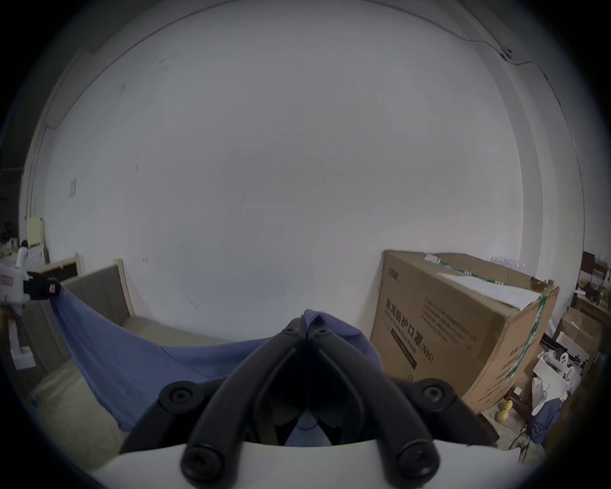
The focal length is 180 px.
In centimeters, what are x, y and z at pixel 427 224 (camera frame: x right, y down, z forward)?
(58.2, -9.6, 73.0)

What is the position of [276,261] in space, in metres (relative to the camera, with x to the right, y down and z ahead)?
(-0.123, 0.071, 0.763)

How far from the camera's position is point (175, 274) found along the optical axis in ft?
2.54

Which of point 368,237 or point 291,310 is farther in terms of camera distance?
point 291,310

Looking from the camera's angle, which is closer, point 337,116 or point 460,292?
point 460,292

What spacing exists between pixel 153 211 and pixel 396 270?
1184mm

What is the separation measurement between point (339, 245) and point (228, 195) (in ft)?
1.70

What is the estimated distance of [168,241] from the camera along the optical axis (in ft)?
2.46

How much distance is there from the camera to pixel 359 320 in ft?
2.65

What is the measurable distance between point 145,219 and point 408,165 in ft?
4.45

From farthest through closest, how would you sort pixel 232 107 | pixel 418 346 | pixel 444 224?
pixel 444 224
pixel 232 107
pixel 418 346

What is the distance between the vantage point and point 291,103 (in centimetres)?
65.0

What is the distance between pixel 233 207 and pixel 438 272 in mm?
805

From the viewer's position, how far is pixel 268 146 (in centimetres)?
68.5

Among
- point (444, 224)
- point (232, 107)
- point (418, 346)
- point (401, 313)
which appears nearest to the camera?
point (418, 346)

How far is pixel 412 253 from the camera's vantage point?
0.74m

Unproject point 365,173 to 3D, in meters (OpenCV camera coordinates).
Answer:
(0.254, -0.303, 0.699)

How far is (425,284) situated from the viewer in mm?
436

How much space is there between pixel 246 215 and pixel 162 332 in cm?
82.4

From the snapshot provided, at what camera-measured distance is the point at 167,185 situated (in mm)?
706

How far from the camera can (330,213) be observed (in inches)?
28.73

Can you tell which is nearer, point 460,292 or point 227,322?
point 460,292

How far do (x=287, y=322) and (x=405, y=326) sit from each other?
52.7cm
